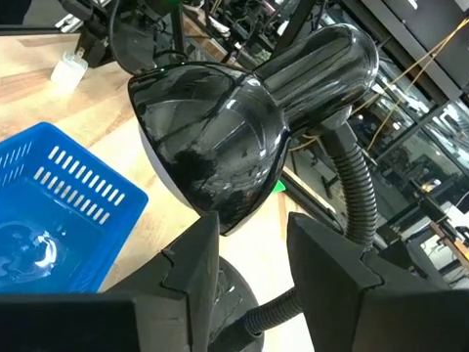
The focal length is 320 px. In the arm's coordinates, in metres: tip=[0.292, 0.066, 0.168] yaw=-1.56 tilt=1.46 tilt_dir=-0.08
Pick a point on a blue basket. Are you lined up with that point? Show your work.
Blue basket: pixel (29, 210)
Going straight down, the gripper lands: below the picture
Error right in the picture ~ -0.090 m
Error up in the picture ~ 0.133 m
Picture right, in the arm's axes = (cos(yaw), sin(yaw)) = (cos(-1.56), sin(-1.56)) = (0.011, -1.000)
Picture up, in the arm's axes = (-sin(yaw), cos(yaw)) = (1.000, 0.011)
Move = error right * picture right + error up * picture up = -0.090 * (0.011, -1.000) + 0.133 * (1.000, 0.011) = (0.132, 0.091) m
Target = tip + move = (0.292, 0.066) + (0.132, 0.091) = (0.424, 0.157) m
Distance to move = sqrt(0.132**2 + 0.091**2) = 0.160 m
Lined up (within 0.02 m)? 0.160 >= 0.02, so no
